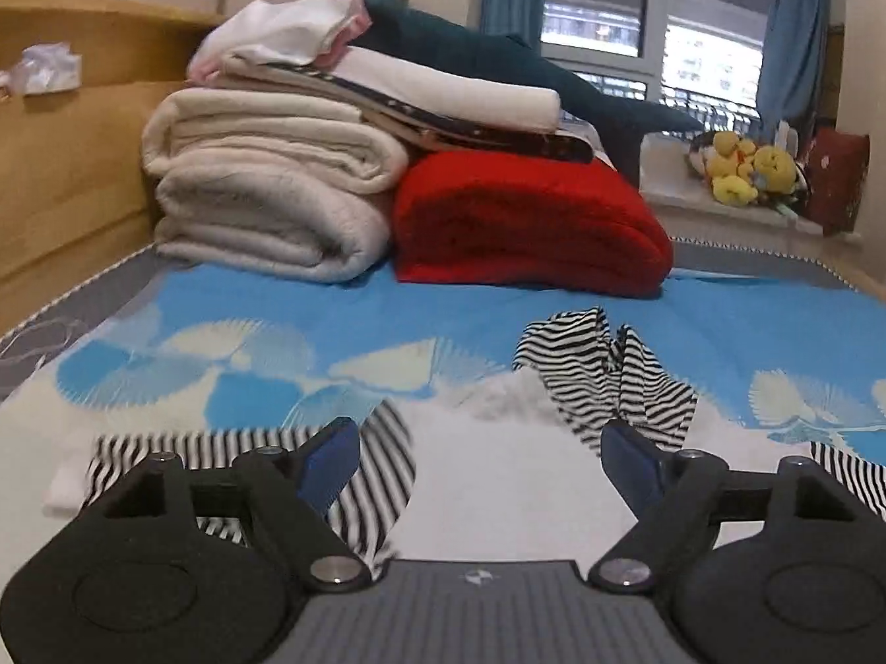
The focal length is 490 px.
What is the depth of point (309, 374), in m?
0.643
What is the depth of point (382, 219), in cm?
97.8
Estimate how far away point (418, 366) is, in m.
0.695
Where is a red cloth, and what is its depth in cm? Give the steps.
Position in the image: (475, 217)
Edges: (394, 213), (664, 231)
Size in the image = √((664 - 394)² + (231 - 213)²) = 271 px
Actual size ≈ 55.1 cm
Distance from the camera = focal length × actual size / size in the image = 490 × 55.1 / 271 = 99.6 cm
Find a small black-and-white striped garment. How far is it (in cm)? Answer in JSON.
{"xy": [600, 378], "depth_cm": 69.4}
